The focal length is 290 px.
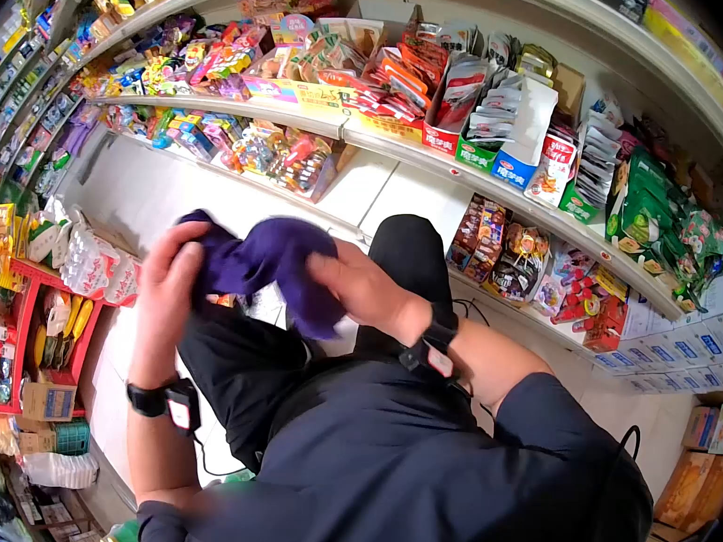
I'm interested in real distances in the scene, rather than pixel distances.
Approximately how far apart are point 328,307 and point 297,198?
75.6 centimetres

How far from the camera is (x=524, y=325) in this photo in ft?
2.87

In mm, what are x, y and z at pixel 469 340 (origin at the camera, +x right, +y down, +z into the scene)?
(122, 78, 303)

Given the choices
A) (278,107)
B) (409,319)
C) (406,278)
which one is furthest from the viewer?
(278,107)

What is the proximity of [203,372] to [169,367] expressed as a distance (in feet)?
0.72

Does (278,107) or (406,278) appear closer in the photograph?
(406,278)

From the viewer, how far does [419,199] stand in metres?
0.94

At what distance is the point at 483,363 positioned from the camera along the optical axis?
0.30 meters

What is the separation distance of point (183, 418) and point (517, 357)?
1.272 ft

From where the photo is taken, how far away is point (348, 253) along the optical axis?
0.897ft

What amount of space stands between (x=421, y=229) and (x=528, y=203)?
21.3cm

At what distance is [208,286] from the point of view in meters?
0.26

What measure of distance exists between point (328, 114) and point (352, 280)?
0.47 meters

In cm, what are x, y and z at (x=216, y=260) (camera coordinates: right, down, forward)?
(-14.2, -1.1, 25.7)

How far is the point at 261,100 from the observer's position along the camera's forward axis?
2.042ft

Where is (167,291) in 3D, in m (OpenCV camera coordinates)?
(-0.182, 0.019, 0.226)

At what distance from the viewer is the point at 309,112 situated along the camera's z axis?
22.89 inches

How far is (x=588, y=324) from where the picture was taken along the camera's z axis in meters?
0.65

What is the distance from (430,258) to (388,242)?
0.08 m

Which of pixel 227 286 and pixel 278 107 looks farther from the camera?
pixel 278 107

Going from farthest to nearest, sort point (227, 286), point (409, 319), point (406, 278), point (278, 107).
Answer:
point (278, 107) > point (406, 278) > point (409, 319) > point (227, 286)

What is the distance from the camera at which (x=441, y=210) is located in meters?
0.92
